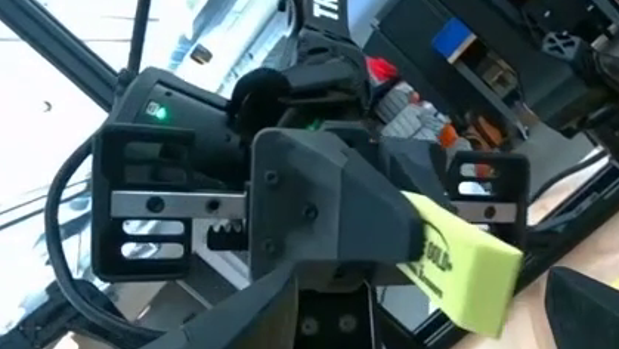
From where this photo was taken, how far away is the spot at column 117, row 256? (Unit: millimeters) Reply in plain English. In camera coordinates, the spot at column 117, row 256 has a depth of 187 mm.
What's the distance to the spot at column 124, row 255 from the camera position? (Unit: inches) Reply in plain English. In camera coordinates, the spot at column 124, row 255 has a depth of 7.5 in.
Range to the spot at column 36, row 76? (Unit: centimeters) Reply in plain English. The spot at column 36, row 76 appears at a camera distance of 344.7 cm.
